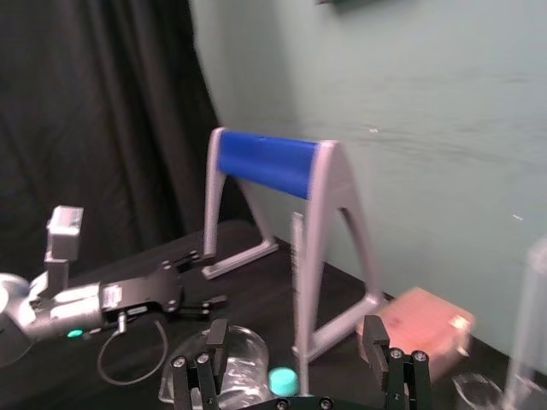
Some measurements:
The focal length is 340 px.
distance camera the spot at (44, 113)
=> It's about 1068 mm away.
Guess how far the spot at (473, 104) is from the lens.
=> Estimated at 589 mm.
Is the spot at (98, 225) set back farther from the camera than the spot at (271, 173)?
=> Yes.
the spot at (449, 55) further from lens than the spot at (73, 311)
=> Yes.
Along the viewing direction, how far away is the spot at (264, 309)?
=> Around 552 mm.
